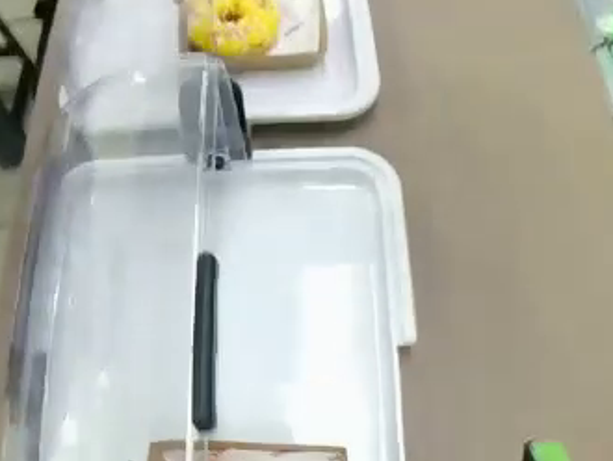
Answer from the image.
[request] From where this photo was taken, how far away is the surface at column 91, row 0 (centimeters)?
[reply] 50.8 cm
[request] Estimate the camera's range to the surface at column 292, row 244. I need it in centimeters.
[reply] 56.5 cm
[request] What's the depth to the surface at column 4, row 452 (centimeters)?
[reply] 42.2 cm
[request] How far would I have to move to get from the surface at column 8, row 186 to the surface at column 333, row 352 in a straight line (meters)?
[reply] 1.359 m
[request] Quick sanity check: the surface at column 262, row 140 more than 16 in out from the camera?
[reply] yes
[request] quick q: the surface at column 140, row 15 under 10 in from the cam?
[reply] no
